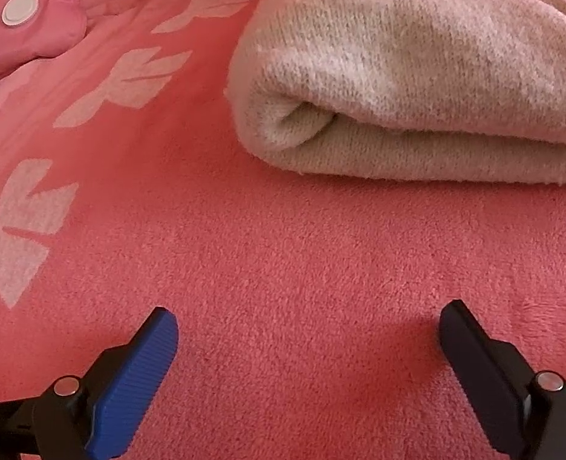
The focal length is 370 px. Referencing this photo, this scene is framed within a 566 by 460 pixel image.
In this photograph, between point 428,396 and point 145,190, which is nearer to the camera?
point 428,396

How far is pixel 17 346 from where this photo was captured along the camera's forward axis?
130mm

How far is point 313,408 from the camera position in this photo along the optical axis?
4.08 inches

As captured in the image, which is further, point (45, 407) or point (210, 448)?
point (210, 448)

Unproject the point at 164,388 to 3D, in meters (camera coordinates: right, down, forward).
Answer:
(-0.040, 0.054, 0.114)

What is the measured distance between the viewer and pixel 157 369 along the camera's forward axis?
10.1 centimetres

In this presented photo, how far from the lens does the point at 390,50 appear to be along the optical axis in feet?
0.366

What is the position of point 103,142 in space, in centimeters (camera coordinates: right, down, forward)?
(-11.2, -5.2, 20.7)

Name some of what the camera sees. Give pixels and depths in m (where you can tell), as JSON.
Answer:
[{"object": "white round cap", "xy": [21, 7], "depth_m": 0.311}, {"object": "pink fleece blanket", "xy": [307, 270], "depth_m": 0.133}, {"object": "beige knitted garment", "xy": [459, 77]}]

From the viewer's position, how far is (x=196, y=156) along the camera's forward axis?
7.16 inches

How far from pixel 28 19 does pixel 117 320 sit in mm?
422

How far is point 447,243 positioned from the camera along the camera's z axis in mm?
129

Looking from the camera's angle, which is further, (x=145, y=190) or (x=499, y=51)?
(x=145, y=190)

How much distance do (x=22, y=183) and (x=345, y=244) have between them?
20.8 cm

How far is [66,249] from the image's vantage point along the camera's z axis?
159 millimetres

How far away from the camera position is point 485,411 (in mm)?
74

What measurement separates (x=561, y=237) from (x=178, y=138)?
7.57 inches

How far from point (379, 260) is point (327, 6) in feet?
0.300
